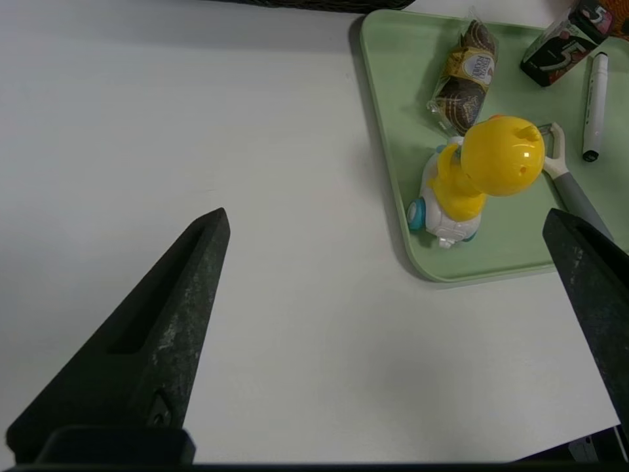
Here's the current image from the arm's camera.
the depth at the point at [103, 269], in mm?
The estimated depth of the point at [103, 269] from the camera is 287 millimeters.
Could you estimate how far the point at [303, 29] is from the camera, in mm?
The camera sees the point at [303, 29] at a depth of 385 millimeters.
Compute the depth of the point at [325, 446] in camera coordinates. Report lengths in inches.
The camera sees the point at [325, 446] at a depth of 11.3 inches.
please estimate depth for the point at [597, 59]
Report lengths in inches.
The point at [597, 59] has a depth from the camera of 18.3 inches.
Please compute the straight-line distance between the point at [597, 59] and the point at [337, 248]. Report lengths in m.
The point at [337, 248] lies at a distance from the point at [597, 59] of about 0.403 meters.
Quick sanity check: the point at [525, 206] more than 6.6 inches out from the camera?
Yep.
